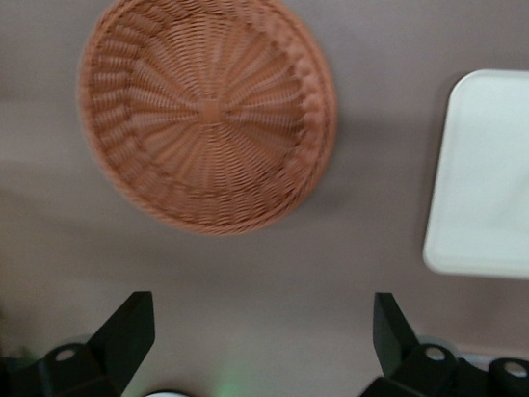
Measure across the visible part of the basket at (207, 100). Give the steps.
True size ~ 28.8 cm
Edges: (79, 103), (335, 103)
Size in pixels = 335 - 79 = 256 px
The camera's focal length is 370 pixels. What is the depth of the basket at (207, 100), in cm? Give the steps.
Distance = focal length * true size / size in pixels = 370 * 28.8 / 256 = 41.6 cm
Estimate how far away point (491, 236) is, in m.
0.49
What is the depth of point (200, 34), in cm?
42.7
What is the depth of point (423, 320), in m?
0.55
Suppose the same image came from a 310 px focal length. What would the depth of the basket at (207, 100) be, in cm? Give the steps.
Distance = focal length * true size / size in pixels = 310 * 28.8 / 256 = 34.9 cm
